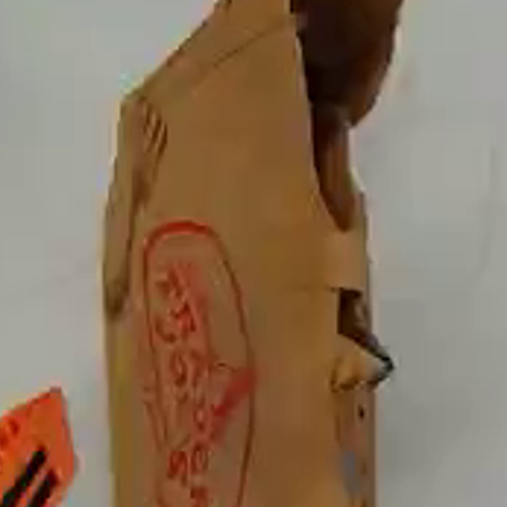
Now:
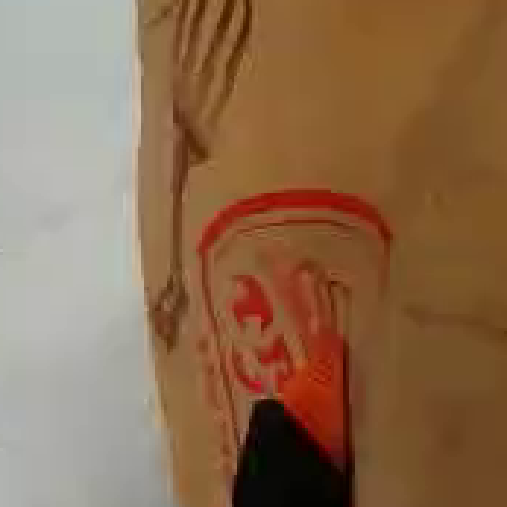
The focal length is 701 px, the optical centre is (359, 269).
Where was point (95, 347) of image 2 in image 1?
hidden
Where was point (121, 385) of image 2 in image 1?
hidden
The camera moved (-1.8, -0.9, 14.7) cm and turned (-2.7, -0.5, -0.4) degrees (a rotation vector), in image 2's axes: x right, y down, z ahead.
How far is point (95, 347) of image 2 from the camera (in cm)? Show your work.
Match in image 1: hidden, so can't triangulate
Depth by eye ≈ 38.9 cm
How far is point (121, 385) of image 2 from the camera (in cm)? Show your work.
Match in image 1: hidden, so can't triangulate
Depth by eye ≈ 39.1 cm
